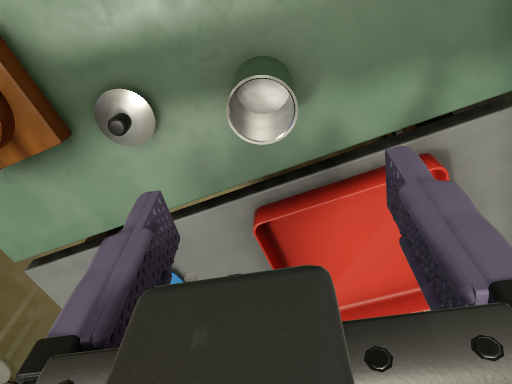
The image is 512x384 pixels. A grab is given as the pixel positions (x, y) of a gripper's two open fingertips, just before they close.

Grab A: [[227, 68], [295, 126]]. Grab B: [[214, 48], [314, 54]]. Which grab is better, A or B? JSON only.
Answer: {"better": "A", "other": "slips"}

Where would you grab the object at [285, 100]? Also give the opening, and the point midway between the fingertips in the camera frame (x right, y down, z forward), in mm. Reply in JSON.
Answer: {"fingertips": [[216, 97], [309, 100]], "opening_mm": 78, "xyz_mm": [6, -79, 304]}

